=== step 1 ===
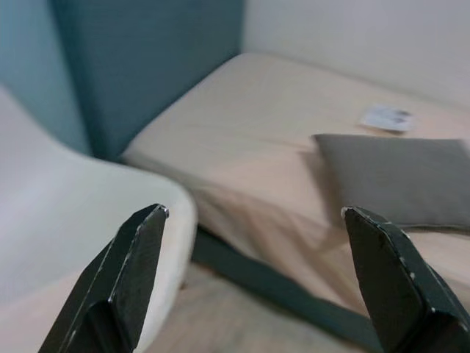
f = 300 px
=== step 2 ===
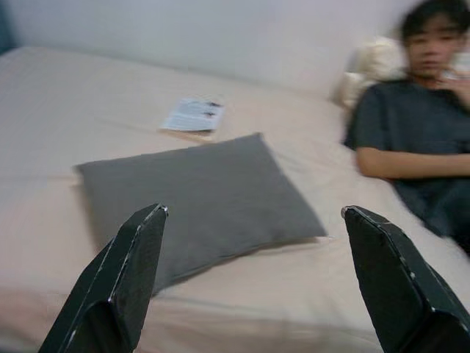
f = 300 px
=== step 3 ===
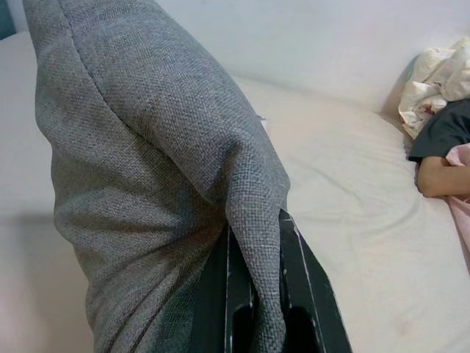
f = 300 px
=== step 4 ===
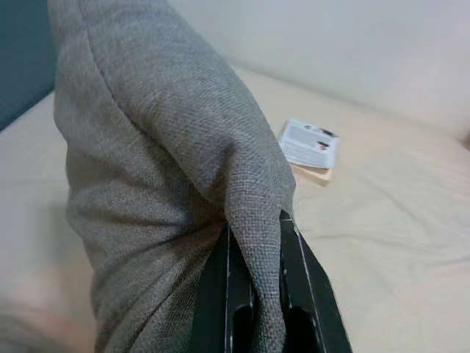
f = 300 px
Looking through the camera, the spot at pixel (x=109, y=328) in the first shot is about three inches away.
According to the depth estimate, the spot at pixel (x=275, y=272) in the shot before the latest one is three inches from the camera.
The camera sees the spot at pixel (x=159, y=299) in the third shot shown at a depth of four inches.
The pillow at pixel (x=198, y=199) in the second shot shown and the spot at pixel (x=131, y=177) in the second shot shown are five inches apart.
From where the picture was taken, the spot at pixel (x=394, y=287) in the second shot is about three inches away.
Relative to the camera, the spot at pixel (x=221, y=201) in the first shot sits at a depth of twenty-nine inches.
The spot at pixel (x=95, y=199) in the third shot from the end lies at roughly twenty inches from the camera.
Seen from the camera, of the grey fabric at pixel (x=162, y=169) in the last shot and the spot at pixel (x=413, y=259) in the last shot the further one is the spot at pixel (x=413, y=259) in the last shot.
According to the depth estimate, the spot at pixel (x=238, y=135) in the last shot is three inches from the camera.
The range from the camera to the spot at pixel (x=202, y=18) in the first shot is thirty-seven inches.
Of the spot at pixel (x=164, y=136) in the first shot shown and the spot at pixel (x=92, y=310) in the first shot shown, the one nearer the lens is the spot at pixel (x=92, y=310) in the first shot shown.
